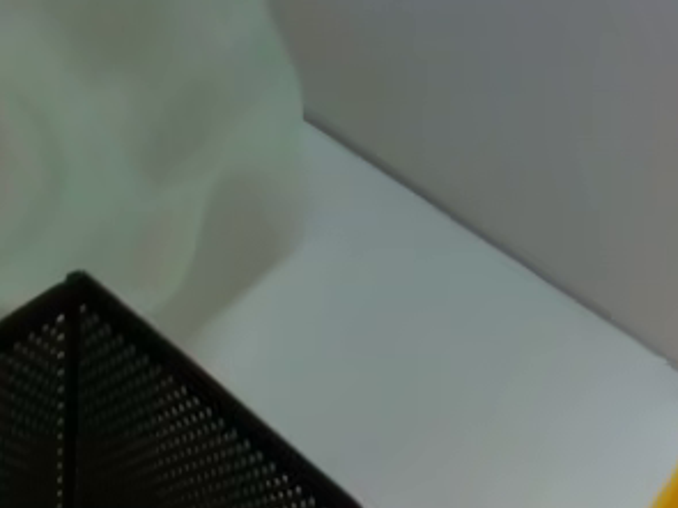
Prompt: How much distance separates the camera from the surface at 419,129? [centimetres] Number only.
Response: 43.2

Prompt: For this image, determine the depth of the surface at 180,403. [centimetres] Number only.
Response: 26.3

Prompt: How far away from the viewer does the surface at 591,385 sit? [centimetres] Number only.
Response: 41.0

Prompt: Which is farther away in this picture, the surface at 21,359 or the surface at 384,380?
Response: surface at 384,380

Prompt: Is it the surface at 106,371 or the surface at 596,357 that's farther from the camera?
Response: surface at 596,357

